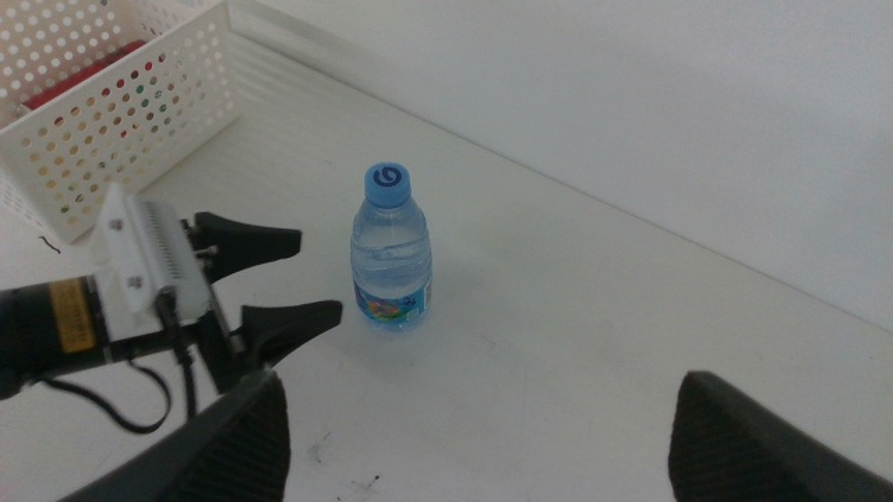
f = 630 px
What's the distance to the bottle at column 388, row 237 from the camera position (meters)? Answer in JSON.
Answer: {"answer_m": 0.460}
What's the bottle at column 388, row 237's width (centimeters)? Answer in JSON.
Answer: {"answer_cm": 5.9}
